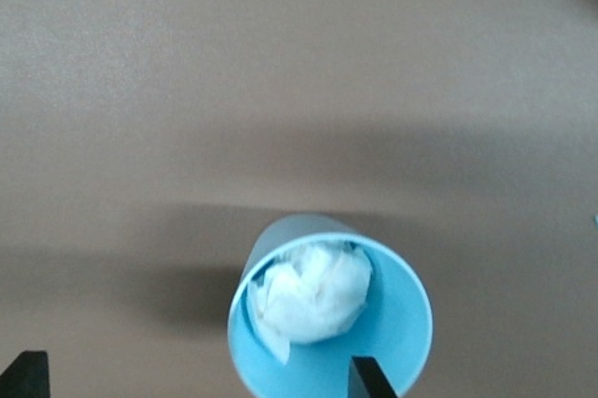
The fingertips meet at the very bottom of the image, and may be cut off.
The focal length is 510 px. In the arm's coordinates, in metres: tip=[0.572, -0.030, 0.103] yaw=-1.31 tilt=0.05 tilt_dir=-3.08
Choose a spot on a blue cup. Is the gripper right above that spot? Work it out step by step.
Blue cup: at (304, 389)
Where the gripper would land: (214, 277)
Gap right in the image ≈ 0.040 m
Gap up in the image ≈ -0.028 m
Image right, in the arm's axes = (cos(yaw), sin(yaw)) = (cos(-1.31), sin(-1.31)) = (0.258, -0.966)
Image up, in the arm's axes = (-sin(yaw), cos(yaw)) = (0.966, 0.258)
Move = gap right * image right + gap up * image up = 0.040 * (0.258, -0.966) + (-0.028) * (0.966, 0.258) = (-0.017, -0.046) m
New position = tip + move = (0.572, -0.030) + (-0.017, -0.046) = (0.555, -0.076) m
Distance to move = sqrt((-0.017)^2 + (-0.046)^2) = 0.049 m
Lined up (within 0.02 m)? 0.049 >= 0.02, so no
